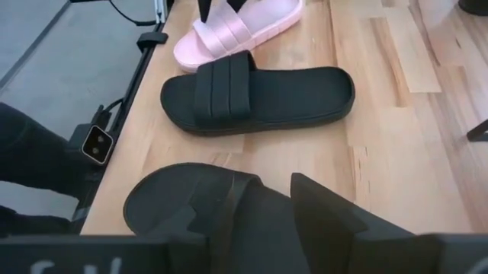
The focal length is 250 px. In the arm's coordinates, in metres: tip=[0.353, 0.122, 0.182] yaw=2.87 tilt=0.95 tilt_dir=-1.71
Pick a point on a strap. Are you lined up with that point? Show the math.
Strap: pixel (223, 105)
Going straight down, the gripper lands at: (281, 246)
Error right in the picture ≈ -0.059 m
Error up in the picture ≈ 0.162 m
Picture right, in the arm's axes = (cos(yaw), sin(yaw)) = (cos(2.87), sin(2.87)) = (-0.963, 0.268)
Picture up, in the arm's axes = (-sin(yaw), cos(yaw)) = (-0.268, -0.963)
Move = error right * picture right + error up * picture up = -0.059 * (-0.963, 0.268) + 0.162 * (-0.268, -0.963) = (0.013, -0.172) m
New position = tip + move = (0.353, 0.122) + (0.013, -0.172) = (0.366, -0.050) m
Length of the move = sqrt(0.013^2 + (-0.172)^2) = 0.172 m
Lined up (within 0.02 m)? 0.172 >= 0.02, so no
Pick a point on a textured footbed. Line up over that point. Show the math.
Textured footbed: pixel (300, 98)
Going straight down, the gripper lands at: (281, 246)
Error right in the picture ≈ 0.041 m
Error up in the picture ≈ 0.183 m
Picture right, in the arm's axes = (cos(yaw), sin(yaw)) = (cos(2.87), sin(2.87)) = (-0.963, 0.268)
Picture up, in the arm's axes = (-sin(yaw), cos(yaw)) = (-0.268, -0.963)
Move = error right * picture right + error up * picture up = 0.041 * (-0.963, 0.268) + 0.183 * (-0.268, -0.963) = (-0.089, -0.165) m
New position = tip + move = (0.353, 0.122) + (-0.089, -0.165) = (0.264, -0.043) m
Length of the move = sqrt((-0.089)^2 + (-0.165)^2) = 0.187 m
Lined up before moving (within 0.02 m)? 0.187 >= 0.02, so no
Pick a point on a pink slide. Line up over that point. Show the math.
Pink slide: pixel (232, 31)
Going straight down, the gripper lands at: (281, 246)
Error right in the picture ≈ -0.050 m
Error up in the picture ≈ 0.316 m
Picture right, in the arm's axes = (cos(yaw), sin(yaw)) = (cos(2.87), sin(2.87)) = (-0.963, 0.268)
Picture up, in the arm's axes = (-sin(yaw), cos(yaw)) = (-0.268, -0.963)
Move = error right * picture right + error up * picture up = -0.050 * (-0.963, 0.268) + 0.316 * (-0.268, -0.963) = (-0.037, -0.318) m
New position = tip + move = (0.353, 0.122) + (-0.037, -0.318) = (0.316, -0.196) m
Length of the move = sqrt((-0.037)^2 + (-0.318)^2) = 0.320 m
Lined up before moving (within 0.02 m)? 0.320 >= 0.02, so no
